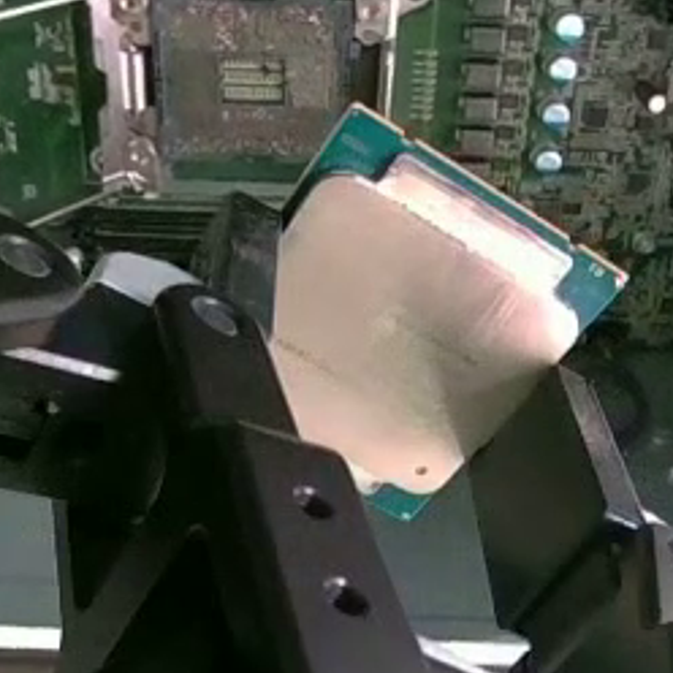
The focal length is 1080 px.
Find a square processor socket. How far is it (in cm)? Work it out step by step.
Position in the image: (251, 71)
Opposite edges: (157, 79), (352, 83)
Size in pixels = √((352 - 157)² + (83 - 79)²) = 195 px
Actual size ≈ 5.9 cm
Depth = focal length × actual size / size in pixels = 1080 × 5.9 / 195 = 32.7 cm
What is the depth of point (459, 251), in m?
0.139
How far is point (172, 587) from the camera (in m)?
0.091
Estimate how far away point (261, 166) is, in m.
0.340
